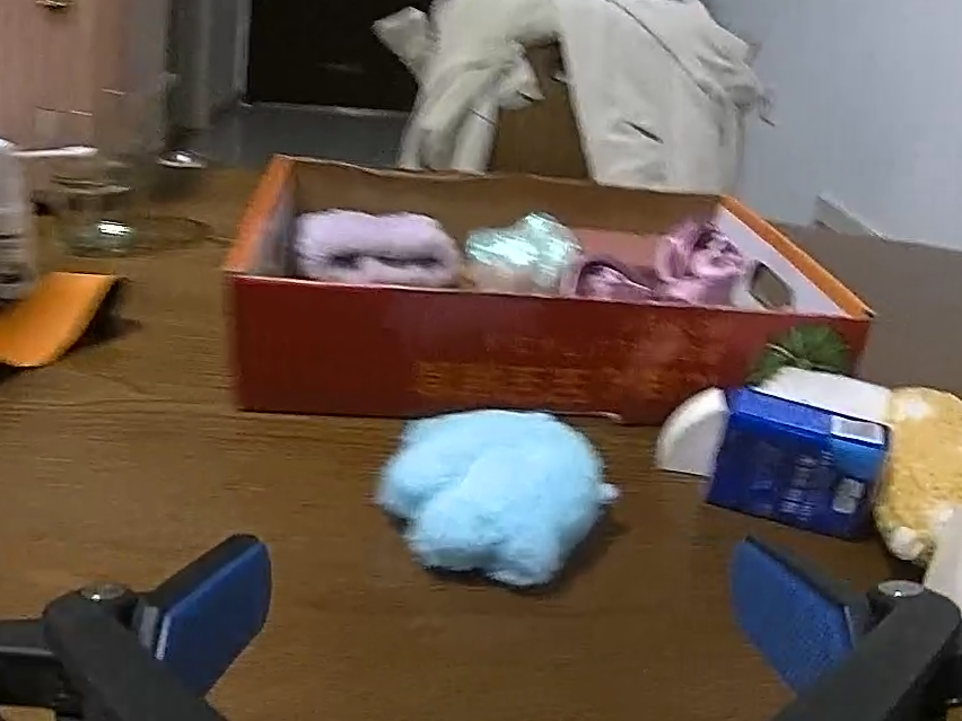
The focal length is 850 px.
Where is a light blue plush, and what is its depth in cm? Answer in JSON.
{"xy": [492, 495], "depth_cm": 31.1}
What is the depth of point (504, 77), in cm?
126.8
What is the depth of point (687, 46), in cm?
125.5
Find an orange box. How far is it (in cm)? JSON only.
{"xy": [543, 360], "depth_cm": 40.3}
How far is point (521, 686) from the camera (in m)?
0.266
